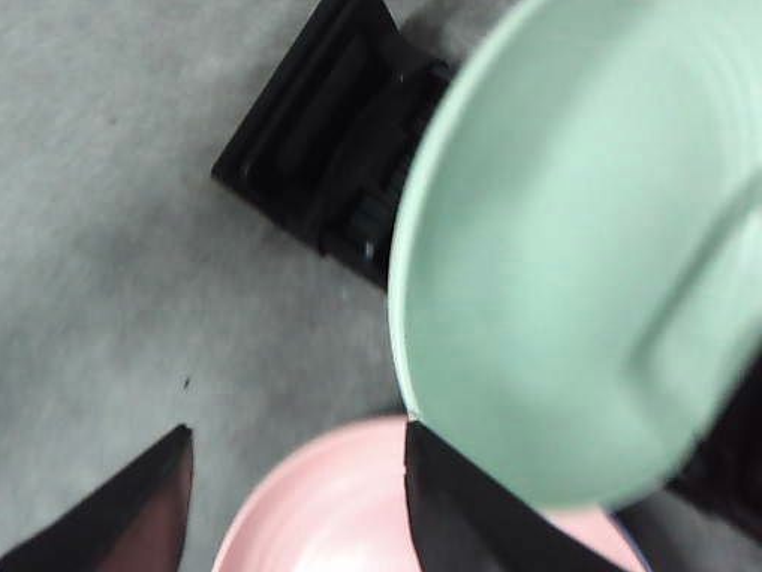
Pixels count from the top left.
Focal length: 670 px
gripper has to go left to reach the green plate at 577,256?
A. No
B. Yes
A
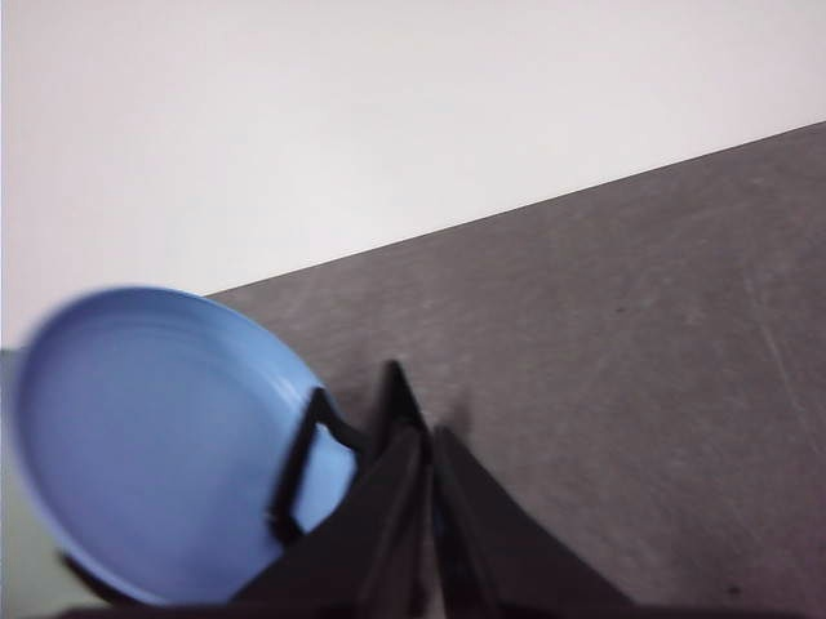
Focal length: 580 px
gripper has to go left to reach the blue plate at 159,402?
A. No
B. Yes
B
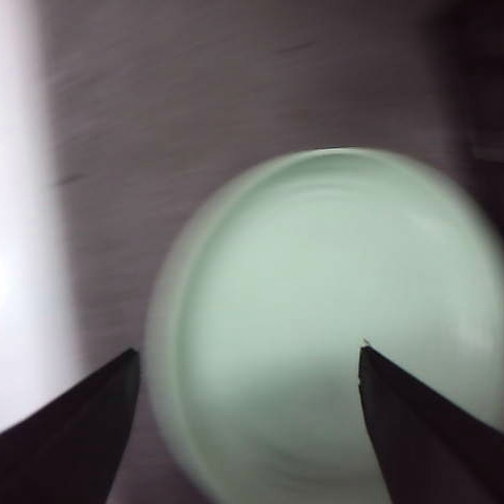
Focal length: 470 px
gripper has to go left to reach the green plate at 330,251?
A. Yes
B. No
B
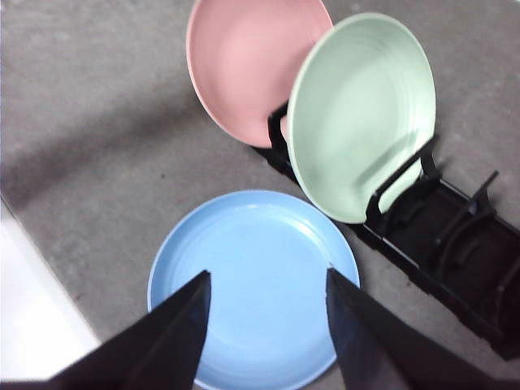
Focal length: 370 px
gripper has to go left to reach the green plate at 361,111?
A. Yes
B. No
B
